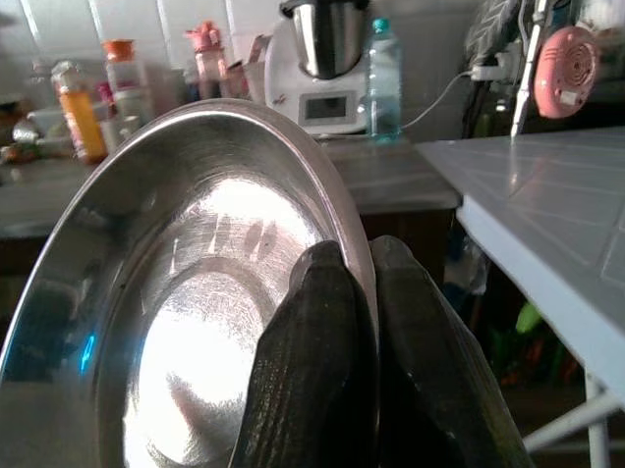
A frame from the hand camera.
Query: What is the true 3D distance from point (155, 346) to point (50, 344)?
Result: Somewhere around 4.4 centimeters.
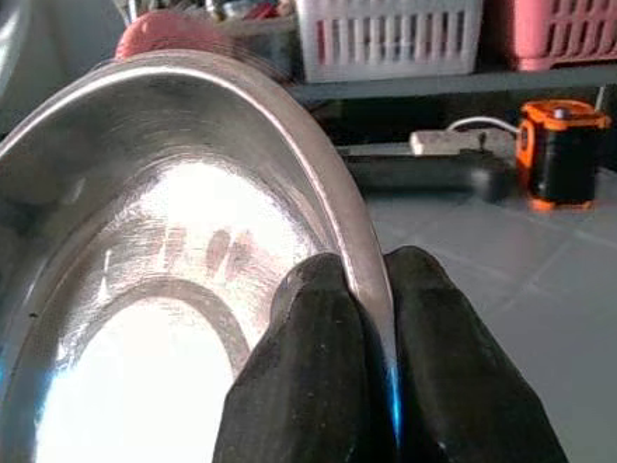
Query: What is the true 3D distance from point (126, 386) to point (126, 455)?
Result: Somewhere around 1.8 centimeters.
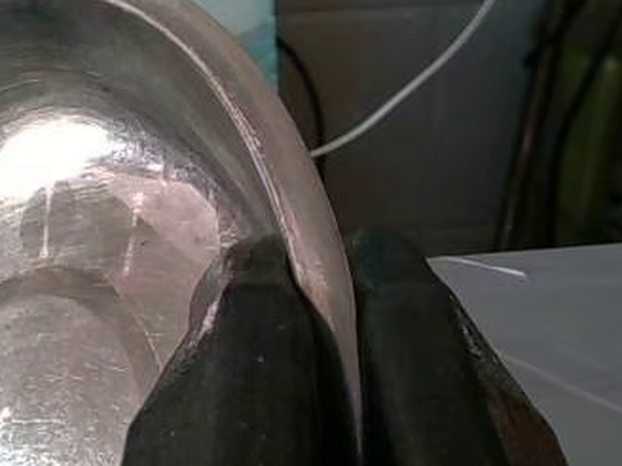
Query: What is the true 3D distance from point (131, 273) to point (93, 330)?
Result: Somewhere around 1.2 centimeters.
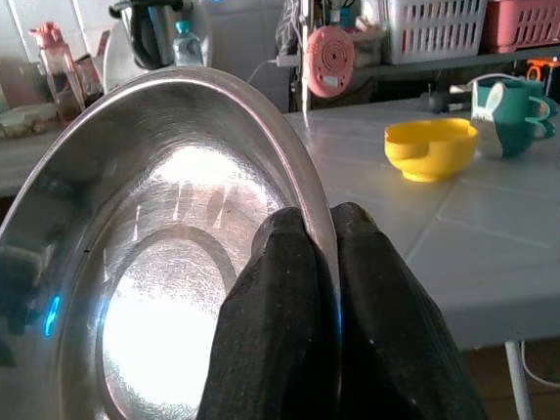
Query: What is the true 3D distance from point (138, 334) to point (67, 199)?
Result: Somewhere around 6.6 centimeters.
